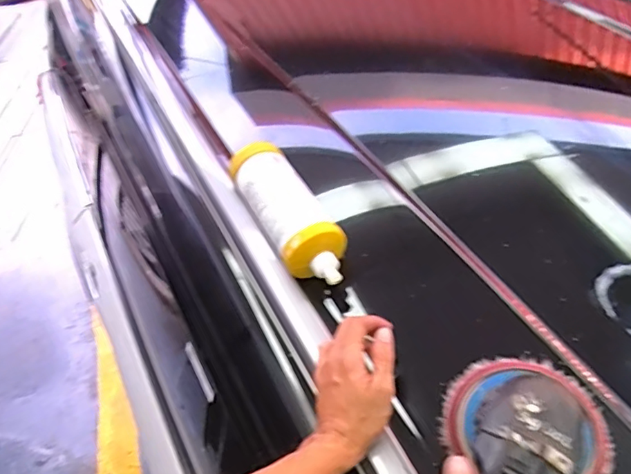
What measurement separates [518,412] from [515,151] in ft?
7.718

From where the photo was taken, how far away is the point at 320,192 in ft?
8.761

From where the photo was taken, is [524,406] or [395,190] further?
[395,190]

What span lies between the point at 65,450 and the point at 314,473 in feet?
6.737

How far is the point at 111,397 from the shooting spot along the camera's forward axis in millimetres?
2421

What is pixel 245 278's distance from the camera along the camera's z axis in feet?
8.326

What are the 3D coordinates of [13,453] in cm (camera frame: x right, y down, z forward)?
(-121.2, 86.7, 210.6)

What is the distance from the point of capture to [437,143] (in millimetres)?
2677

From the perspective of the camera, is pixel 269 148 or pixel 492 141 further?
pixel 492 141

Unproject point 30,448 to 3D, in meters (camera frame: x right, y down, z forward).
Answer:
(-1.149, 0.849, 2.119)

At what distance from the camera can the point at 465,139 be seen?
2574 mm

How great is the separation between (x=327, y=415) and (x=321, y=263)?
0.189 m

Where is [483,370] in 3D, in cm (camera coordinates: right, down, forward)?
(18.3, 14.6, 59.6)

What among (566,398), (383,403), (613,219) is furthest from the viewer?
(613,219)

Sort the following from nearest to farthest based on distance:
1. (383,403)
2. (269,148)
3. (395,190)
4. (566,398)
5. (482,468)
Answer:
(482,468), (566,398), (383,403), (269,148), (395,190)

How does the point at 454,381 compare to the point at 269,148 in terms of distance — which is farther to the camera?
the point at 269,148

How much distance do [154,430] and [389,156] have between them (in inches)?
69.30

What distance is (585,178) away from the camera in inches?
102.83

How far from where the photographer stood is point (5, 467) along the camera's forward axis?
2078mm

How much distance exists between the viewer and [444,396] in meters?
0.591

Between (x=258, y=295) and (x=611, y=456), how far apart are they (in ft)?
6.718

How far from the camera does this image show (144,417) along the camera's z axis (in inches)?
90.11

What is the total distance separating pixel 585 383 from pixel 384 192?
75.57 inches
